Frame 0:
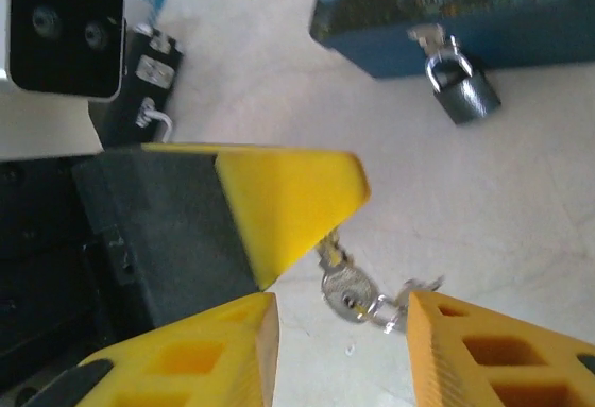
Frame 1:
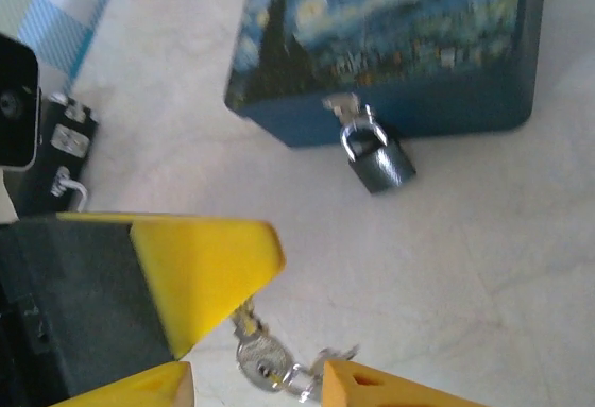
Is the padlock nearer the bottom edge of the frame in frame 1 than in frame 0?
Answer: yes
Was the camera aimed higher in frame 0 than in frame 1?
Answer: no
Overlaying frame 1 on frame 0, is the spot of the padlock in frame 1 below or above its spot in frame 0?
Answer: below
